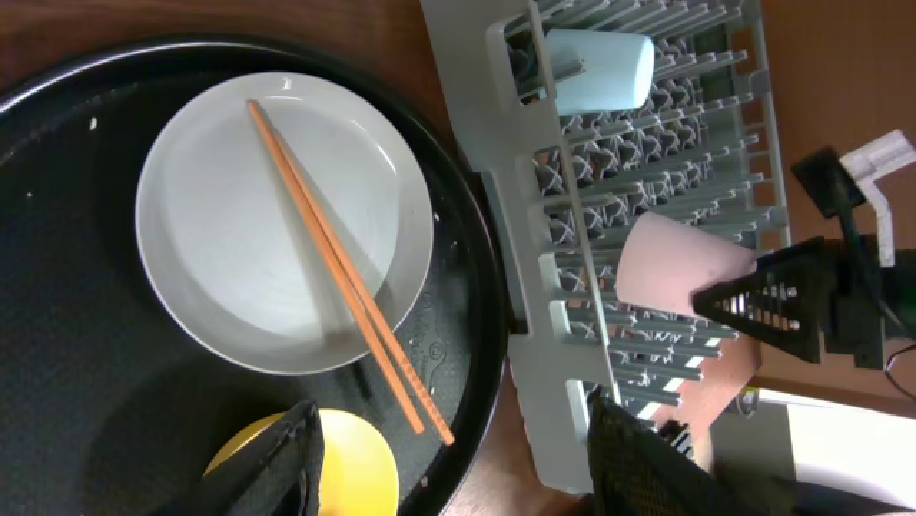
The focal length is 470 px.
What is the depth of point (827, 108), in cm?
62.6
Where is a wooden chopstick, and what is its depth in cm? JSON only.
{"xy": [338, 251], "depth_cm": 30.6}
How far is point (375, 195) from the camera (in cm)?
34.2
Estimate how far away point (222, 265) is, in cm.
27.6
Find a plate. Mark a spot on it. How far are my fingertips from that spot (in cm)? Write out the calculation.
Where the fingertips would meet: pixel (454, 423), depth ≈ 9.5 cm
Plate: pixel (236, 273), depth ≈ 28.1 cm
Forward = object depth - fingertip depth = 28.1 - 9.5 = 18.6 cm
Right of the fingertips ≈ -13.4 cm
Down from the fingertips ≈ -2.5 cm
Total distance = sqrt(forward^2 + right^2 + down^2) = sqrt(18.6^2 + (-13.4)^2 + (-2.5)^2) = 23.1 cm
